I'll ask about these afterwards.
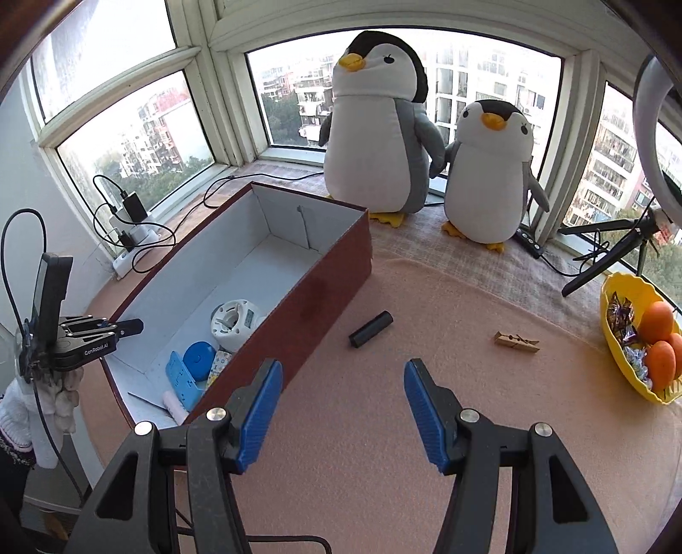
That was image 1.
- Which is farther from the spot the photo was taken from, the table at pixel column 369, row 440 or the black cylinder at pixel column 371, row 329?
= black cylinder
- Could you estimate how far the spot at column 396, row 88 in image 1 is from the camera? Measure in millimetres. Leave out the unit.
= 258
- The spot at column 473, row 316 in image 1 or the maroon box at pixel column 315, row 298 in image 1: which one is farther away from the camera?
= spot at column 473, row 316 in image 1
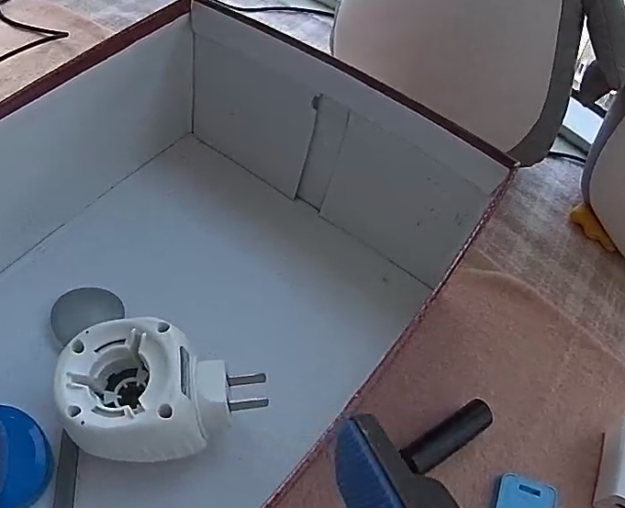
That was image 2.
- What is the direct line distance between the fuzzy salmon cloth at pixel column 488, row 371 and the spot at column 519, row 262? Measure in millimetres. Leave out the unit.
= 89
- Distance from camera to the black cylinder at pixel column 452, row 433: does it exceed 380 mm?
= No.
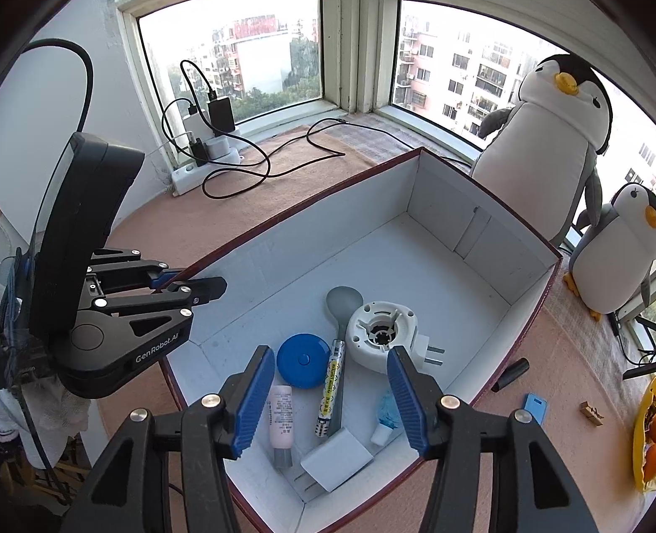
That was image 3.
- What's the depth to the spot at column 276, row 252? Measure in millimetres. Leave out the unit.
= 221
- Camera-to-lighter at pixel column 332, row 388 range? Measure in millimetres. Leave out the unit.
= 197
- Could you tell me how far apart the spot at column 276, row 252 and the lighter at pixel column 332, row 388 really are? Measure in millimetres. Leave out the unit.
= 125
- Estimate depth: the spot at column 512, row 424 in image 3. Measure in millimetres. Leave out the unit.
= 55
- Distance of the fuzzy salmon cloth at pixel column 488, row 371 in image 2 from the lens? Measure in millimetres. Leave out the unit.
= 297
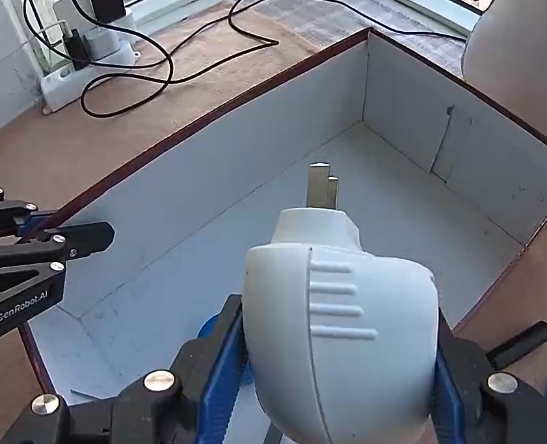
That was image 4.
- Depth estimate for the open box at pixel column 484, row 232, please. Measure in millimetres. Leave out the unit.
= 288
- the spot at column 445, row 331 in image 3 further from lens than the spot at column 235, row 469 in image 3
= Yes.
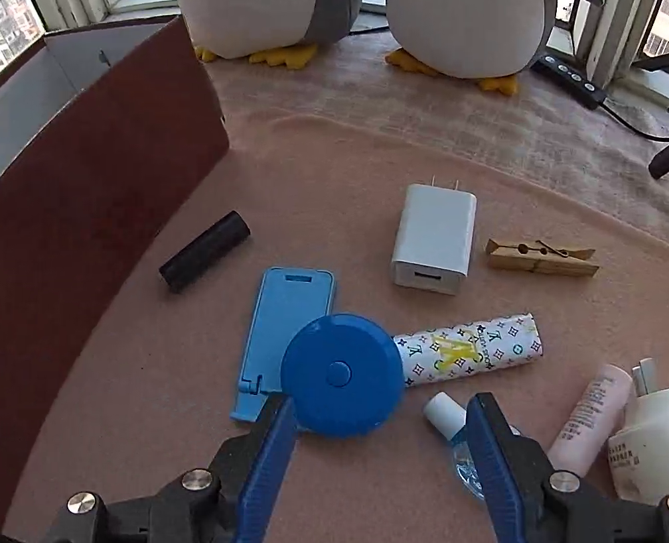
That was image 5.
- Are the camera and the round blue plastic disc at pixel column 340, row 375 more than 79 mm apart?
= Yes.
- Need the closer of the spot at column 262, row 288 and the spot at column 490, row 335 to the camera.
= spot at column 490, row 335
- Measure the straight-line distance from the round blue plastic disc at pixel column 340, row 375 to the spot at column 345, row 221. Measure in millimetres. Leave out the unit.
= 94
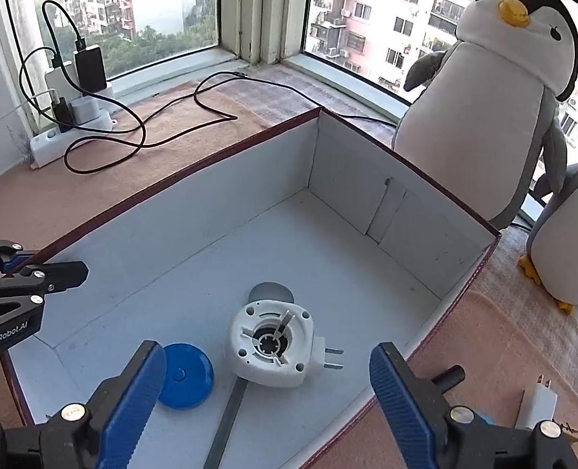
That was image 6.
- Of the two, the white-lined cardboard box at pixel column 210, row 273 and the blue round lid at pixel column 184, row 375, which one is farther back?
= white-lined cardboard box
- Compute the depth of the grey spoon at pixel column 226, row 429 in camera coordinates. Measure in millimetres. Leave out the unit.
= 204
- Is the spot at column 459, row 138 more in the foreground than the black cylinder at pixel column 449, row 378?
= No.
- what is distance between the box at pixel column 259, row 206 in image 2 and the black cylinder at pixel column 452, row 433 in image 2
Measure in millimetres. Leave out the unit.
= 168
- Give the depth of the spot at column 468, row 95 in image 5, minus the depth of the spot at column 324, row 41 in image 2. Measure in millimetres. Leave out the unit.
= -196
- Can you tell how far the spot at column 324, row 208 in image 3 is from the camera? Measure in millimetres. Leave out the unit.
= 222
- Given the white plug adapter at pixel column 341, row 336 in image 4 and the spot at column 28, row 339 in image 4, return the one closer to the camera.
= white plug adapter at pixel column 341, row 336 in image 4
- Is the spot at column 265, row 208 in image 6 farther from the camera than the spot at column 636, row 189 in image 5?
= Yes.
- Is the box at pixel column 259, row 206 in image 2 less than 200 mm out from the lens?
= No.
